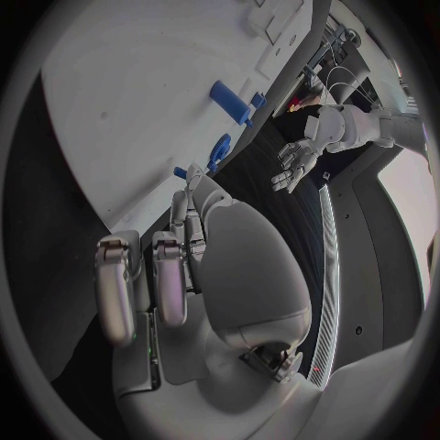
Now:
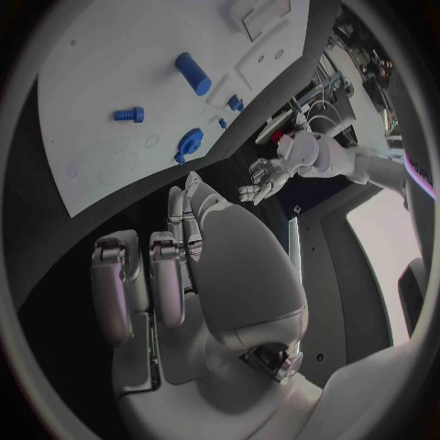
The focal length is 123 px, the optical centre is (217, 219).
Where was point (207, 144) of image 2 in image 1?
[234, 143]
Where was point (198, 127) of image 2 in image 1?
[226, 133]
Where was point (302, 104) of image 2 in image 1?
[313, 67]
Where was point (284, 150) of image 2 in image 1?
[312, 133]
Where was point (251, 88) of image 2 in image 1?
[269, 78]
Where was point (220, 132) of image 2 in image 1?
[244, 127]
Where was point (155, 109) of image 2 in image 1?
[193, 140]
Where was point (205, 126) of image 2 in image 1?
[232, 129]
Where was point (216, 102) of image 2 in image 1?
hidden
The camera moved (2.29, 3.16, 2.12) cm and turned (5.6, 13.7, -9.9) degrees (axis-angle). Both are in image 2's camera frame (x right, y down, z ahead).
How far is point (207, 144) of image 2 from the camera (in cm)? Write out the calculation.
In image 1: (234, 143)
Lens distortion: too large to triangulate
Estimated depth ≈ 33.6 cm
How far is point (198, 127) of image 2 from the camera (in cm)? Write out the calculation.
In image 1: (226, 133)
Lens distortion: too large to triangulate
Estimated depth ≈ 22.6 cm
